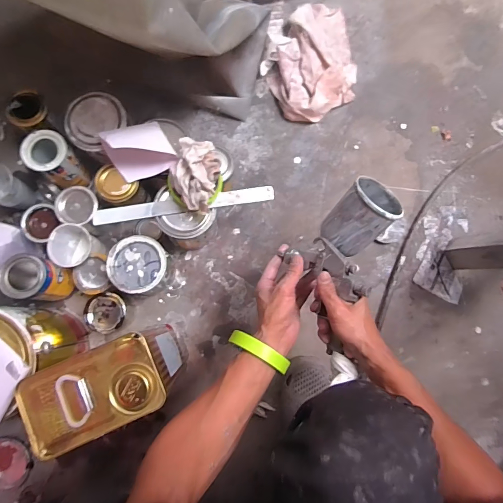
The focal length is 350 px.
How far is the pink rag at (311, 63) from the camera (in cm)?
79.8
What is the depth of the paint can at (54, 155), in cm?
66.2
